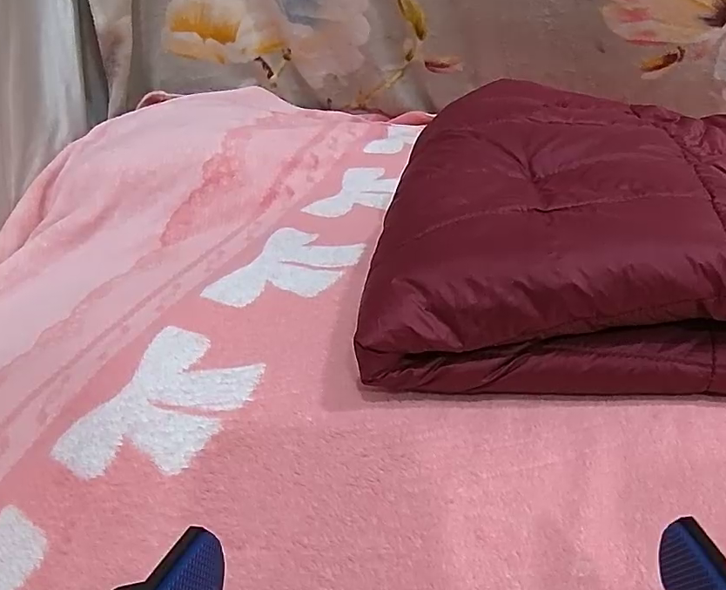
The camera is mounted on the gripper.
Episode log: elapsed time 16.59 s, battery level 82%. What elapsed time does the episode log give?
The elapsed time is 16.59 s.
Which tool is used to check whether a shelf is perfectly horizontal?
A spirit level is used to check that a shelf is horizontal.
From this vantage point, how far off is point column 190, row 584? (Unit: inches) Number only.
3.7
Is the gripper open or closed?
Open
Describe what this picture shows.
A folded, dark red quilted item lies on a pink blanket with white bow-like shapes, in front of a floral fabric, with two gripper fingers at the bottom edge.
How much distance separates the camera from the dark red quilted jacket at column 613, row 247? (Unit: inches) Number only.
7.6
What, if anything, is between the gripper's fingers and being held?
Nothing is being held
